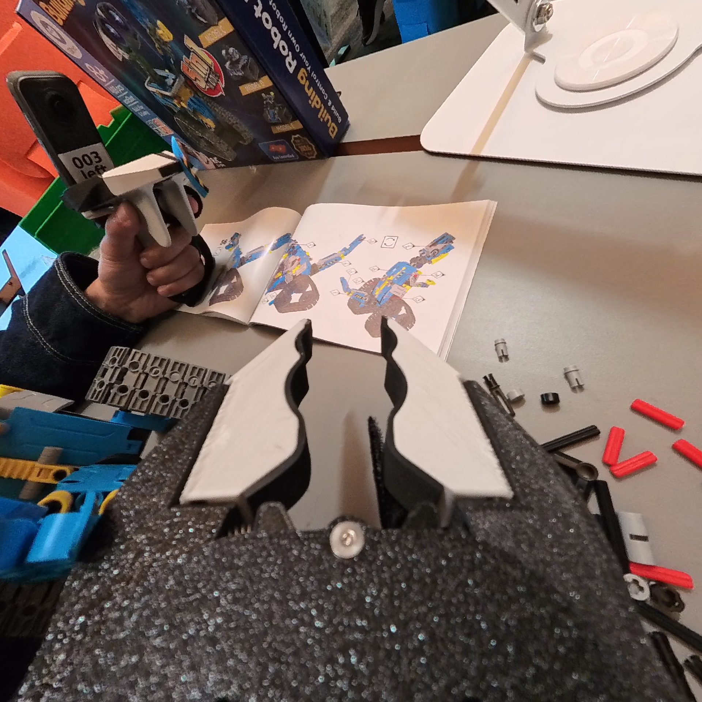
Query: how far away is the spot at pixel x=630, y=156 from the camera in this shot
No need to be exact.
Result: approximately 17 centimeters
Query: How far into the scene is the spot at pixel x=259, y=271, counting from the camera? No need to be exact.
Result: approximately 28 centimeters
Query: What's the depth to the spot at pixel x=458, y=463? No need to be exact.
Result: approximately 7 centimeters
